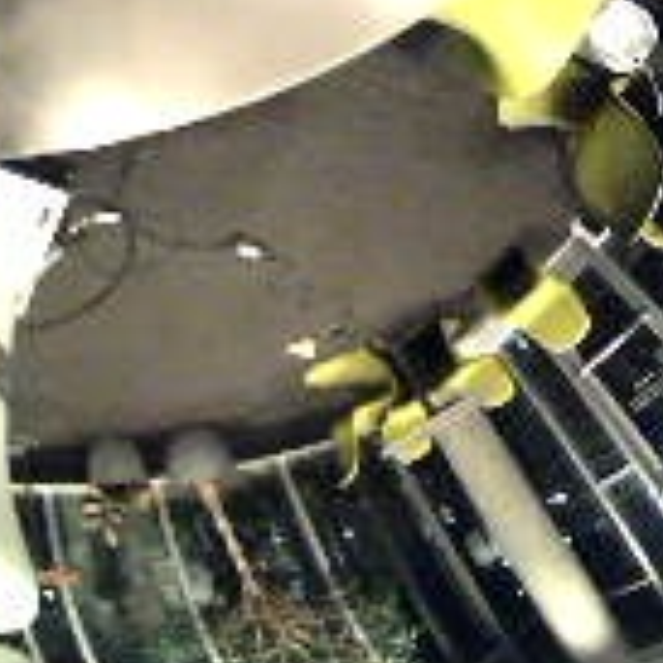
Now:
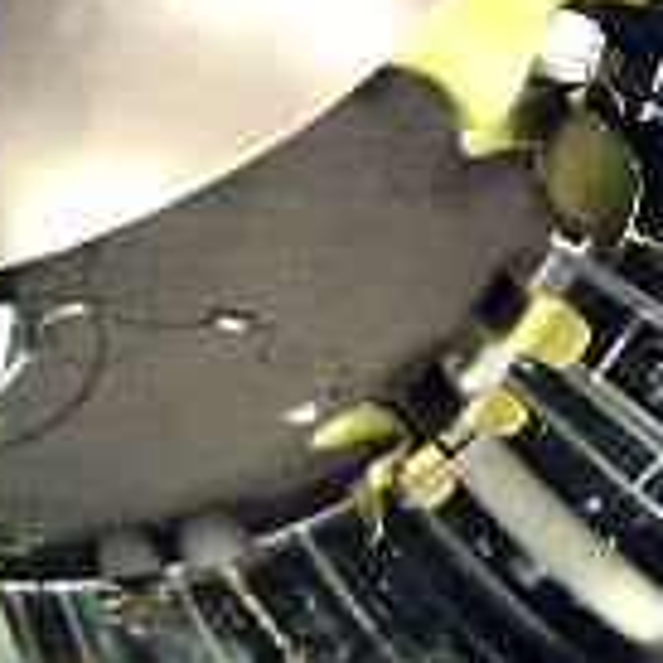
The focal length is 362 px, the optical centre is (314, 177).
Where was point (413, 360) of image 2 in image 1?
[415, 317]
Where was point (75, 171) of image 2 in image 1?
[149, 72]
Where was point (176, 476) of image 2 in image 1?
[175, 390]
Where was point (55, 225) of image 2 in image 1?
[114, 114]
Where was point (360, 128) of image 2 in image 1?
[401, 82]
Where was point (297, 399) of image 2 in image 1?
[299, 333]
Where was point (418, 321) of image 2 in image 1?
[426, 280]
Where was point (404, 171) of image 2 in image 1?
[436, 129]
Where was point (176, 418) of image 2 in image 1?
[184, 334]
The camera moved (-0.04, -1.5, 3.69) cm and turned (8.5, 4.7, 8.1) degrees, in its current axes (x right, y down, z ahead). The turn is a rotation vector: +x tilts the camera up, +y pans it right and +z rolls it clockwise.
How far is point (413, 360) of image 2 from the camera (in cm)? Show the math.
Match in image 1: (415, 317)
Lens distortion: too large to triangulate
Depth ≈ 235.2 cm
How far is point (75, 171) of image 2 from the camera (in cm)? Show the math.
Match in image 1: (149, 72)
Lens distortion: too large to triangulate
Depth ≈ 16.4 cm
